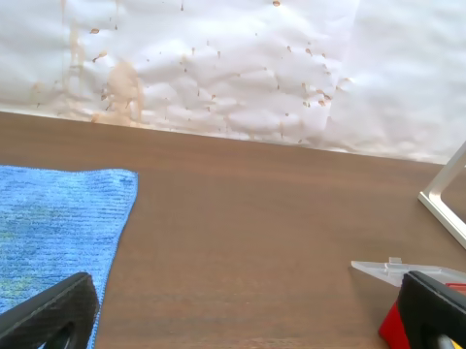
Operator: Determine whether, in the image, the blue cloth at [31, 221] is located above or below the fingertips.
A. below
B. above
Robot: B. above
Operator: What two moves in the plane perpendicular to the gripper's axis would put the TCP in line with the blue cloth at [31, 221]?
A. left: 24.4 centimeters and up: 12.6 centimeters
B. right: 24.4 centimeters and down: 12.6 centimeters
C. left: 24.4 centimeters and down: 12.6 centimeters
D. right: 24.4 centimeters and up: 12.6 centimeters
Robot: C. left: 24.4 centimeters and down: 12.6 centimeters
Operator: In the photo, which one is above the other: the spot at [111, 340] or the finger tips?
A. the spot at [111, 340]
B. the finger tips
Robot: B. the finger tips
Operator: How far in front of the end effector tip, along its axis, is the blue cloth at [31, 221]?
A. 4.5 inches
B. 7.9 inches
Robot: B. 7.9 inches
